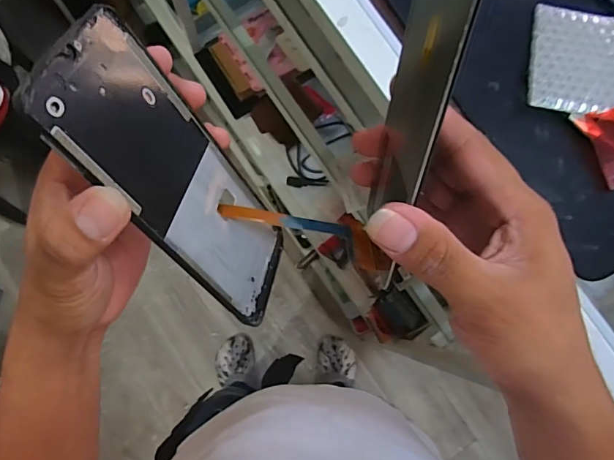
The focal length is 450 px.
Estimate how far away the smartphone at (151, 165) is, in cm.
22.3
